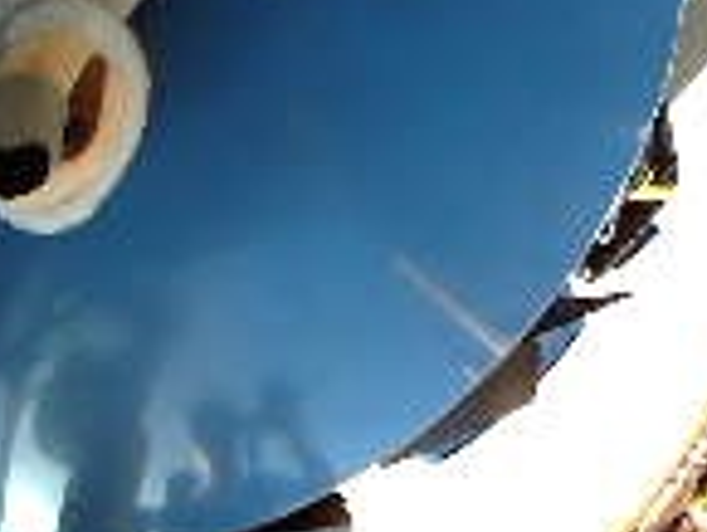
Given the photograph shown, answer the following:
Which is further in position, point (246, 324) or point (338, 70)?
point (246, 324)

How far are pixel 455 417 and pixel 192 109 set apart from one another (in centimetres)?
63.6

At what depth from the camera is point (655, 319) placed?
170.7 cm

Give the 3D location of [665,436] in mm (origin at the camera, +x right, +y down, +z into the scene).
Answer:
(2522, 1588, 2236)

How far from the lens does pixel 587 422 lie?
178.9 cm

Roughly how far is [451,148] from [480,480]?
1944 millimetres

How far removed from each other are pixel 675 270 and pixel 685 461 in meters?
2.505

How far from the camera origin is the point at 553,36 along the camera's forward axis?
0.187m

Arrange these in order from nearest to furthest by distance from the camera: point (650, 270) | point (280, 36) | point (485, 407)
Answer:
point (280, 36) < point (485, 407) < point (650, 270)

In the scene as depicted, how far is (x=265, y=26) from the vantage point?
0.517ft

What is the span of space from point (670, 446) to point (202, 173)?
3.929 m

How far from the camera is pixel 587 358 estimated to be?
1613mm

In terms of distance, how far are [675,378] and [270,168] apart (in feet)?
10.263

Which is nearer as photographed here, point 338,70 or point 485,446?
point 338,70

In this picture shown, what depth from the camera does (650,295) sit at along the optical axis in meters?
1.620

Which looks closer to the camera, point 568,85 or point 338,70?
point 338,70

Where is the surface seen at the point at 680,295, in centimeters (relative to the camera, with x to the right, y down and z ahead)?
(202.1, 23.8, 171.3)

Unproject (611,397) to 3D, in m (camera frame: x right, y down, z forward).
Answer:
(1.489, 0.850, 1.789)

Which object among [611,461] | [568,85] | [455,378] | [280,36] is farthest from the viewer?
[611,461]

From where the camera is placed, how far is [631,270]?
1.514 metres

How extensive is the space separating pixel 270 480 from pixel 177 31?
26.5 cm

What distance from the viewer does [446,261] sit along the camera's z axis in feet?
0.728

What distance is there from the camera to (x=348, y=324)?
0.219 m
